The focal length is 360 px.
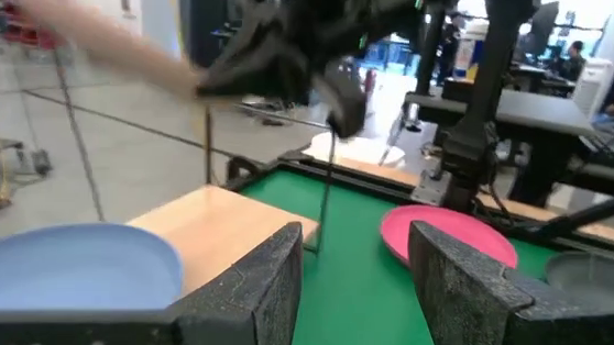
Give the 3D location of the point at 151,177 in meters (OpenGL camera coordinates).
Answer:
(-1.064, -0.035, -2.490)

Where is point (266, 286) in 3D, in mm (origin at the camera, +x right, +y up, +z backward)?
(-8, -22, -67)

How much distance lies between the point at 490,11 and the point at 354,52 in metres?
0.35

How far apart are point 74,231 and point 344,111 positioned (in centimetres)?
29.3

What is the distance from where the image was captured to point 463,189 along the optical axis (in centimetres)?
61.4

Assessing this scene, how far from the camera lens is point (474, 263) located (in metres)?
0.07

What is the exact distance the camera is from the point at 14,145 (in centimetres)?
262.0

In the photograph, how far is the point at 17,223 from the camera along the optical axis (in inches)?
74.66

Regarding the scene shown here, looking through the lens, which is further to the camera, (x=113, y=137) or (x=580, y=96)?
(x=113, y=137)

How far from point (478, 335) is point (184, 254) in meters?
0.38

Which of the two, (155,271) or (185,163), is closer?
(155,271)

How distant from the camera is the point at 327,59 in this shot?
28.1cm

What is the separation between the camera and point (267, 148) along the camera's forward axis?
124.65 inches

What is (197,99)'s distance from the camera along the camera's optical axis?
28.4 cm

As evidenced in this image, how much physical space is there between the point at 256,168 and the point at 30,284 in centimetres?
40.4

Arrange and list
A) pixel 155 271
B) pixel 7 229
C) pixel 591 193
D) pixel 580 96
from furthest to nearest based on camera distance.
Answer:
pixel 580 96
pixel 7 229
pixel 591 193
pixel 155 271

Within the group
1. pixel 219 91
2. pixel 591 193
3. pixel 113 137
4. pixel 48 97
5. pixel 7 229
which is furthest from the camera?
pixel 48 97

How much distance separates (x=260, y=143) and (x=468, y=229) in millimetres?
2813

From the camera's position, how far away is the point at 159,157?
9.158 feet

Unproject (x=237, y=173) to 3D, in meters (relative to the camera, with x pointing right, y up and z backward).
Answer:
(-0.136, -0.001, -0.707)

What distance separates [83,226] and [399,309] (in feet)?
1.14

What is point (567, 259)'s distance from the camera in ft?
1.59

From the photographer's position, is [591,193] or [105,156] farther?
[105,156]
